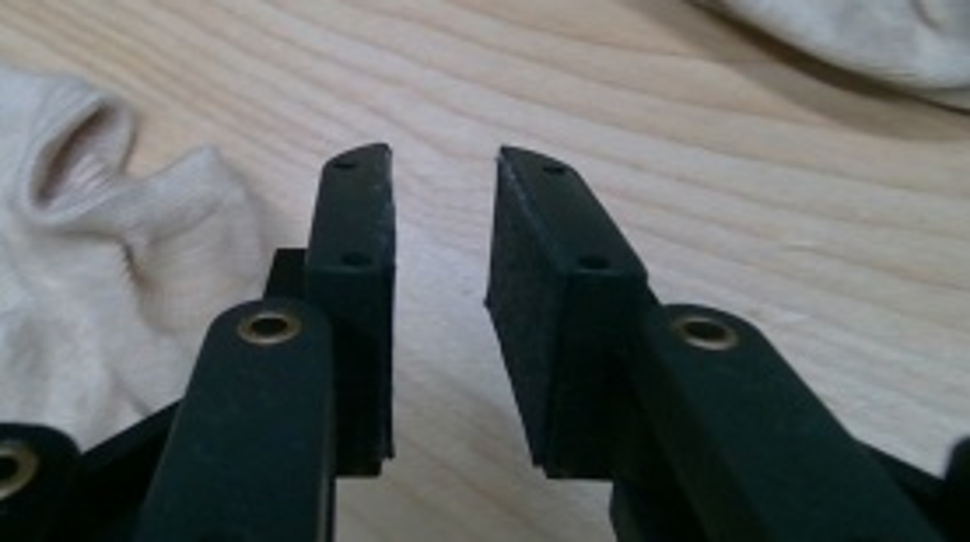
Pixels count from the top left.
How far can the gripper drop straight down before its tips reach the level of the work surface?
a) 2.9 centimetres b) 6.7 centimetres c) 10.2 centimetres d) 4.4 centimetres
a)
